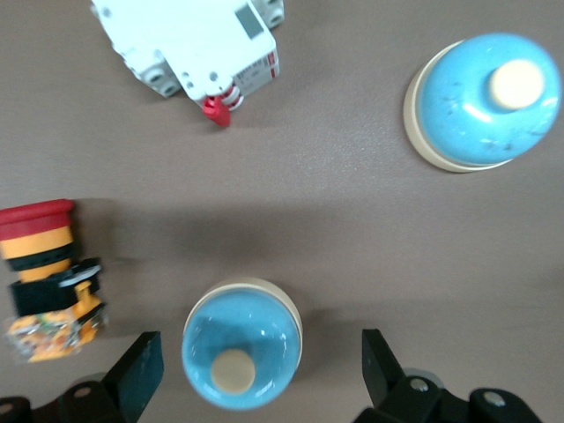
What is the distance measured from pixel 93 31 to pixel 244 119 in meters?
0.094

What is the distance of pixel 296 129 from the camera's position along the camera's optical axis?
0.181 m

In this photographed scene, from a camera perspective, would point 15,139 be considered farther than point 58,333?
Yes

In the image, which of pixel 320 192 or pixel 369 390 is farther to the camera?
pixel 320 192

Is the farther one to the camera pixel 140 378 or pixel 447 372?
pixel 447 372

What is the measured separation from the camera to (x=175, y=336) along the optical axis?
191 millimetres

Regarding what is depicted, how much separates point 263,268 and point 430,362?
0.348ft

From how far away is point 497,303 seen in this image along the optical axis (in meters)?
0.183

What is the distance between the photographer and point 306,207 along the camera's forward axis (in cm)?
18.4

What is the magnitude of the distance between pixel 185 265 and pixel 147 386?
0.221 feet

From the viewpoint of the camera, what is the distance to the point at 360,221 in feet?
0.601

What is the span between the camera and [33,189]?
0.616 ft

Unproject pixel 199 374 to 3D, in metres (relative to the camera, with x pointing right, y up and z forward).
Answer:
(-0.039, -0.074, 0.156)

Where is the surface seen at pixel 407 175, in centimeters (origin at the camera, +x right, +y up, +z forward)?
(6.6, 2.0, 18.1)

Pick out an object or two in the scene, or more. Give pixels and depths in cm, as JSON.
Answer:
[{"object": "blue bell", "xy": [242, 355], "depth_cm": 15.3}]

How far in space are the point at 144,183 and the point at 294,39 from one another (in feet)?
0.367

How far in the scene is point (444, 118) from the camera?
0.501 ft

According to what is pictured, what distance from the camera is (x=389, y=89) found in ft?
0.585
